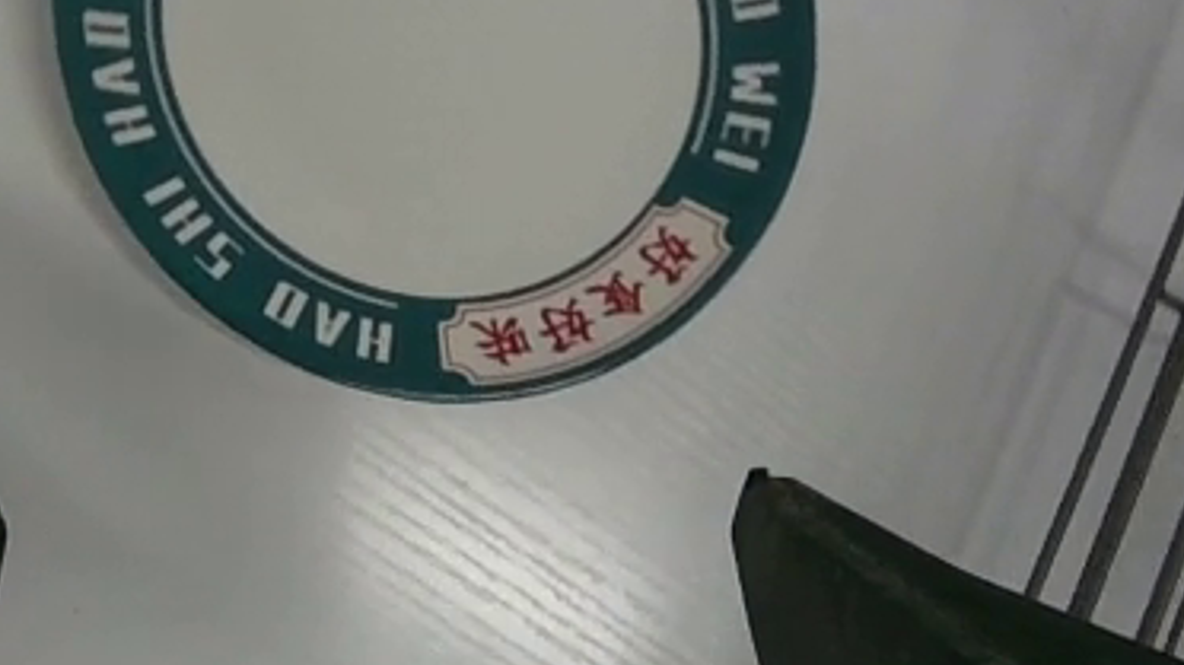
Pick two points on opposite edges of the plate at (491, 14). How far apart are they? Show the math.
Physical span ≈ 18.2 cm
Edges: (55, 14), (813, 14)
Apparent span = 813 - 55 = 758 px
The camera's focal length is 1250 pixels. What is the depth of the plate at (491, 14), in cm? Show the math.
Distance = focal length · physical span / apparent span = 1250 · 18.2 / 758 = 30.0 cm
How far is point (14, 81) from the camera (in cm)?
27.7
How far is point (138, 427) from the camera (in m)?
0.280
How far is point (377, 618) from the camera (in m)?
0.289
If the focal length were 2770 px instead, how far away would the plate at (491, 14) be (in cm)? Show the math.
Distance = focal length · physical span / apparent span = 2770 · 18.2 / 758 = 66.5 cm
